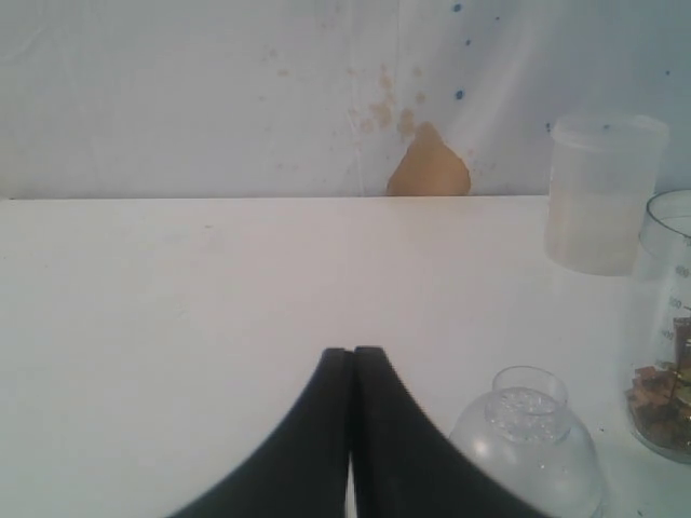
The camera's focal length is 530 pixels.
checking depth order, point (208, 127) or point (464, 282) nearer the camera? point (464, 282)
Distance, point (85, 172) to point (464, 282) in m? 0.536 metres
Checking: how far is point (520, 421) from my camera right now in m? 0.282 metres
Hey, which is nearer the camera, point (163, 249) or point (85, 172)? point (163, 249)
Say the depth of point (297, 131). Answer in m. 0.681 metres
